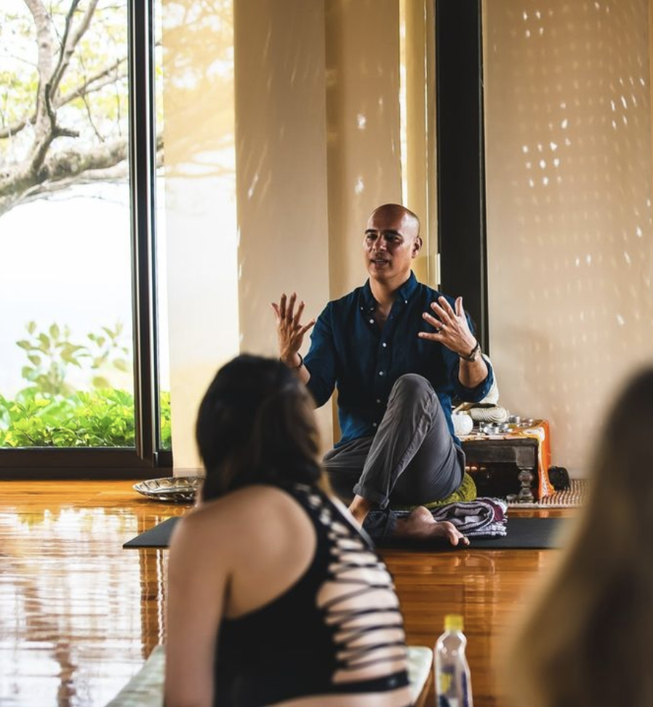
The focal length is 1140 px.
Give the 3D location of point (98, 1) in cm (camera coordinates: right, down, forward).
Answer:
(-120, -185, 597)

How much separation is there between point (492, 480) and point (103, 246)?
7.86 ft

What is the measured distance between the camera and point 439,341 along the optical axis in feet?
11.8

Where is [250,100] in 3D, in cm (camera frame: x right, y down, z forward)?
(-36, -121, 543)

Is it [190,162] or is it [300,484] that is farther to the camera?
[190,162]

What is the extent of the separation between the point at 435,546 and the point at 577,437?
6.32ft

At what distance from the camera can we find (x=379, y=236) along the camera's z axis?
12.8ft

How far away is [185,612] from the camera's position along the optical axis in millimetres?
1394

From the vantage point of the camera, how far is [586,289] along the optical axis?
17.8ft

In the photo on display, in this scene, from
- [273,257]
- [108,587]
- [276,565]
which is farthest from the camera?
[273,257]

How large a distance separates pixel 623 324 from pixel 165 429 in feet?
7.79

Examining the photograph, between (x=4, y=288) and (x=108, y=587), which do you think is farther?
(x=4, y=288)

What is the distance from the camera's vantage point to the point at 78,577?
3455 millimetres

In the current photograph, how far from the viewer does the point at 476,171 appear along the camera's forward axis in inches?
217

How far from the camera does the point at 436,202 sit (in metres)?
5.66

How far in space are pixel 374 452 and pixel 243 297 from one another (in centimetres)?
196

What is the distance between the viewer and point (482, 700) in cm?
220

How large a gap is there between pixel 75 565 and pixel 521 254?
2.80 metres

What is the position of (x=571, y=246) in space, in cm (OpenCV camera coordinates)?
(117, -51, 545)

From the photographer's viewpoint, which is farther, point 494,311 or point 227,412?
point 494,311

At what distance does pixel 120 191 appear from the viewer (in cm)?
593

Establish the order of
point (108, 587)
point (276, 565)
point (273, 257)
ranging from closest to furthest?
point (276, 565), point (108, 587), point (273, 257)

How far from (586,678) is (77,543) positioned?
3.44 m
